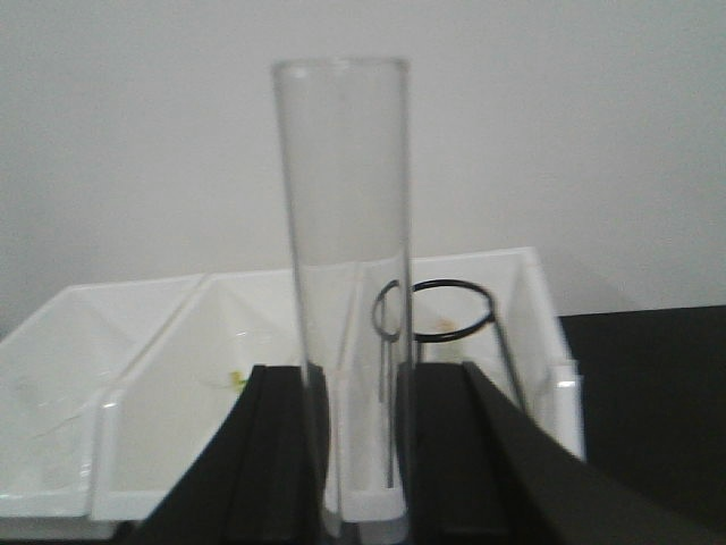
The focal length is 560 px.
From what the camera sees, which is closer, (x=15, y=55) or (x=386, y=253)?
(x=386, y=253)

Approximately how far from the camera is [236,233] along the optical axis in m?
0.62

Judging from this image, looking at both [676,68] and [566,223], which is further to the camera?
[566,223]

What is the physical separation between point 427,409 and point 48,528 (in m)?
0.46

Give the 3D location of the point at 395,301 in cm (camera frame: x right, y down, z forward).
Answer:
(0.6, 0.8, 10.0)

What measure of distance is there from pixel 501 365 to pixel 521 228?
0.575 ft

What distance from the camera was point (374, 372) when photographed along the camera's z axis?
0.313ft

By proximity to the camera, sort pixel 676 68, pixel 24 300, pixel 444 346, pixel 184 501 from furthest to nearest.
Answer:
pixel 24 300 > pixel 676 68 > pixel 444 346 > pixel 184 501

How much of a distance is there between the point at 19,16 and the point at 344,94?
0.60 meters

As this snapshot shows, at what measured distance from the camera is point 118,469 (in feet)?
1.29

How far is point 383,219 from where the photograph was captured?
97mm

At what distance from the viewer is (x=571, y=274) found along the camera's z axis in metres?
0.59

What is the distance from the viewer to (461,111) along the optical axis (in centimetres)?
53.1

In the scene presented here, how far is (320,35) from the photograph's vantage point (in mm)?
520

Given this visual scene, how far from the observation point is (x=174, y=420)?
1.490 feet

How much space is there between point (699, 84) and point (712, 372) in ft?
0.83

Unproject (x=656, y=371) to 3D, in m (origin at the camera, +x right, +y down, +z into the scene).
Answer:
(0.267, 0.105, 0.514)

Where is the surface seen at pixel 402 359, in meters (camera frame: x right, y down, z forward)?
(0.007, 0.018, 0.099)

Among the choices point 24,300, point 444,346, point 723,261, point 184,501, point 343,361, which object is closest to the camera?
point 184,501

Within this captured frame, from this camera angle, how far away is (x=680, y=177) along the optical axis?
1.739 ft

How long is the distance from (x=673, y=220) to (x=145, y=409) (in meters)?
0.50

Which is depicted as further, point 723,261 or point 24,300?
point 24,300

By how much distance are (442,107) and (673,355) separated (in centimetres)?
31.7
